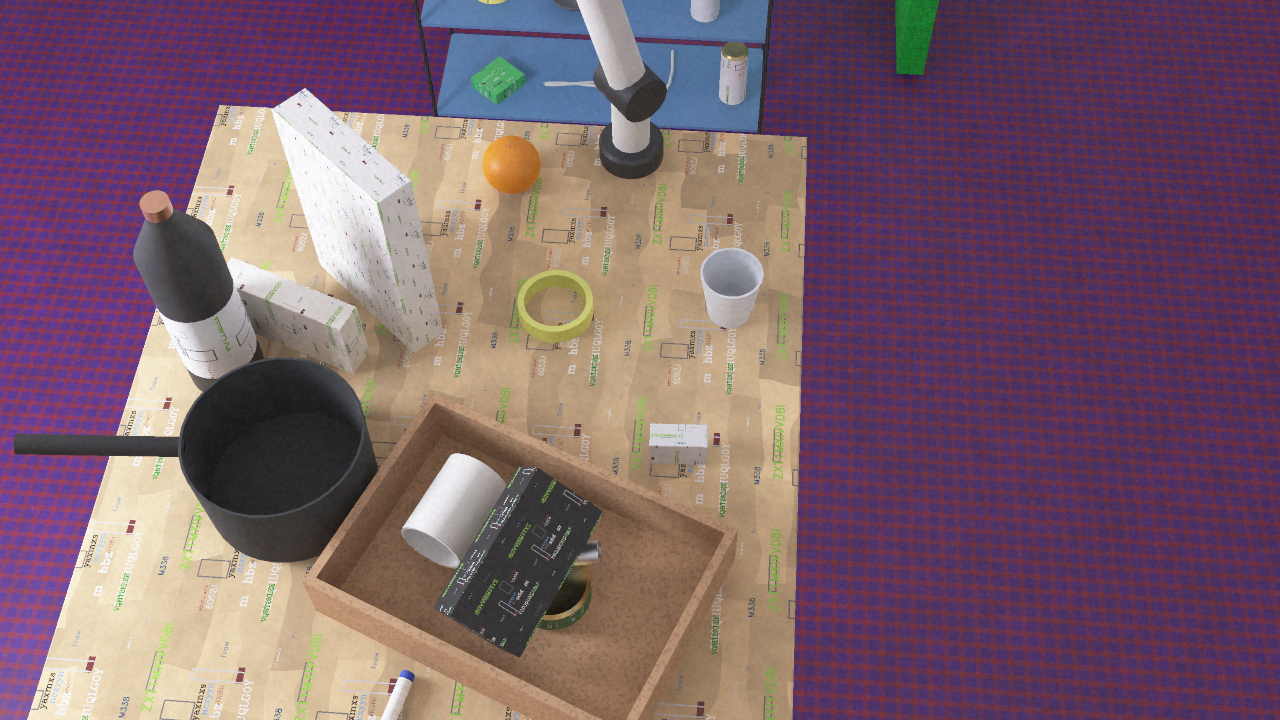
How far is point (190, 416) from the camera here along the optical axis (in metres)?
1.62

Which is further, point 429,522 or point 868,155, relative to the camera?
point 868,155

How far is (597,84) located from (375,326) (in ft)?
1.33

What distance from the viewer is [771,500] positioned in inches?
66.29

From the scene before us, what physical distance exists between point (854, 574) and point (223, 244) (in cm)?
115.0

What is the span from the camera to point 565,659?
1580 millimetres

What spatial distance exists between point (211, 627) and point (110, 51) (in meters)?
1.87

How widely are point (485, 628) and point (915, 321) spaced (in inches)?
56.18

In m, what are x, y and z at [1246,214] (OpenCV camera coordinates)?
(1.156, -0.277, 2.836)

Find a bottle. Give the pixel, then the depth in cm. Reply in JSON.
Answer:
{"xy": [193, 291], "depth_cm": 159.4}

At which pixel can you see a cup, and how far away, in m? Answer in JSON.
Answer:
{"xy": [732, 281], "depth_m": 1.820}

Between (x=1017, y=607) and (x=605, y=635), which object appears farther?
(x=1017, y=607)

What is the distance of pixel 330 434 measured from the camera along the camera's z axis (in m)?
1.73

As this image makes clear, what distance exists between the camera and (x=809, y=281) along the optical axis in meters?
2.76

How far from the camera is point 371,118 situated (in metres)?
2.00

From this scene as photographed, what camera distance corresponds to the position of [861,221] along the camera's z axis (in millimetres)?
2835

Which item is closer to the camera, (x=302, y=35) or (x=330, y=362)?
(x=330, y=362)

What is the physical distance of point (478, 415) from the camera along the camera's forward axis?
1.66 m

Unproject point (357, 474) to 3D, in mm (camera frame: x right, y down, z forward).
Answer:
(-304, 123, 1603)
